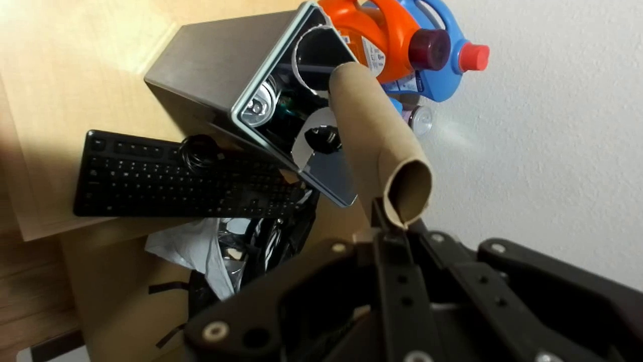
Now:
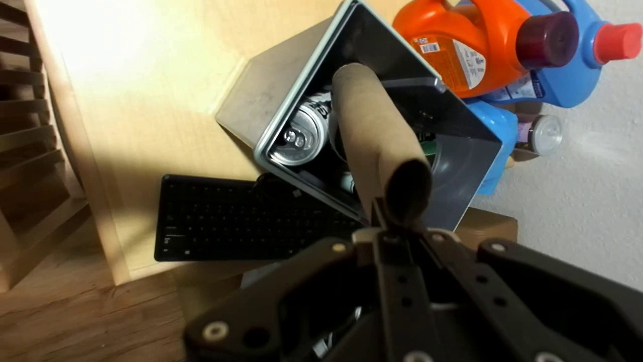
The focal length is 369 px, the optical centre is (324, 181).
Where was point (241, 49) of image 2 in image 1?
[174, 14]
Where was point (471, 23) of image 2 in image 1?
[376, 25]
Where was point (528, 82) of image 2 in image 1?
[413, 79]
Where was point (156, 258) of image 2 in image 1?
[76, 213]
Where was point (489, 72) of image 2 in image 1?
[386, 67]
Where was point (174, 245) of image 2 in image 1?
[96, 200]
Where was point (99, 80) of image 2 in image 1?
[19, 24]
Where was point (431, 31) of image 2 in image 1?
[344, 26]
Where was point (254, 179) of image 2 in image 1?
[179, 140]
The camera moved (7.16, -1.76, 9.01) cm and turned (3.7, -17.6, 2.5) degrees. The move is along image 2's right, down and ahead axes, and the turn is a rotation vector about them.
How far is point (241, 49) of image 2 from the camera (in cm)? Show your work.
Match in image 1: (174, 14)
Lens distortion: small
With the camera's turn undone = (174, 14) rotated by (-3.7, 17.6, -2.5) degrees = (291, 56)
Shift in x = 291 - 241 = 50 px
Pixels from centre = 291 - 324 = -33 px
Depth = (focal length * move right - pixels from centre * move ahead) / shift = (369 * 7.16 - (-33) * 9.01) / 50 = (2642.04 - (-297.33)) / 50 = 2939.37 / 50 = 58.8 cm
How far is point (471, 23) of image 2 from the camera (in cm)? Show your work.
Match in image 1: (376, 25)
Lens distortion: small
With the camera's turn undone = (376, 25) rotated by (-3.7, 17.6, -2.5) degrees = (491, 35)
Shift in x = 491 - 471 = 20 px
Pixels from centre = 491 - 324 = 167 px
Depth = (focal length * move right - pixels from centre * move ahead) / shift = (369 * 7.16 - 167 * 9.01) / 20 = (2642.04 - 1504.67) / 20 = 1137.37 / 20 = 56.9 cm
